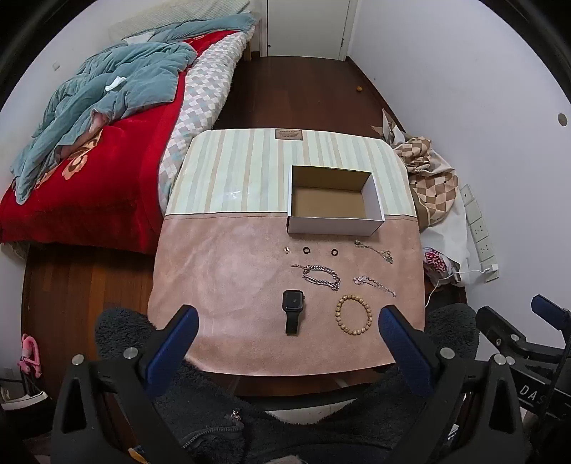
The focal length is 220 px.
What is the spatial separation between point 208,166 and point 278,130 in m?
0.220

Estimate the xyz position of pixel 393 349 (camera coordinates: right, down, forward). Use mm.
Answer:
(53, 53, 91)

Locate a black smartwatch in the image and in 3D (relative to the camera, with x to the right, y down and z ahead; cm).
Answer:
(293, 306), at (1.0, 10.2, 34.2)

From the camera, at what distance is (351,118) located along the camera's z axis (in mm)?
1300

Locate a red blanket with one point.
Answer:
[89, 185]

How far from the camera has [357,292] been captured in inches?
15.87

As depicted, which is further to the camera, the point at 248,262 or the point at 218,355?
the point at 248,262

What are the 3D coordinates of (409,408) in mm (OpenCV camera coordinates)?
(203, 276, 243)

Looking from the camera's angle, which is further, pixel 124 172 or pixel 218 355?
pixel 124 172

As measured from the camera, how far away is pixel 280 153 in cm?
52.6

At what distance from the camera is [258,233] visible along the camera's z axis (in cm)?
44.0

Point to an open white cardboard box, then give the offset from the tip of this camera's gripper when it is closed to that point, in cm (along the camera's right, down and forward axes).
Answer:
[334, 226], offset (9.0, -6.7, 27.8)

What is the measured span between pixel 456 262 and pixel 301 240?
691 mm

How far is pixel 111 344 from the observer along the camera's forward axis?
264mm

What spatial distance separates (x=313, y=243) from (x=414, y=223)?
0.877 ft

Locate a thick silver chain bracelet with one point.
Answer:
(321, 277)

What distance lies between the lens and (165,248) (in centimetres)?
41.6

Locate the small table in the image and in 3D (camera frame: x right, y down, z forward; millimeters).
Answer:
(221, 285), at (-125, 81, 396)

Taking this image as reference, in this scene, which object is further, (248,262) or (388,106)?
(388,106)

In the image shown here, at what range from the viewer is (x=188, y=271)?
1.316ft

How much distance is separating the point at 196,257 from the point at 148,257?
631 mm

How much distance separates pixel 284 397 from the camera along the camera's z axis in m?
0.363

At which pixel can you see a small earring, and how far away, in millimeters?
(286, 250), 429 millimeters
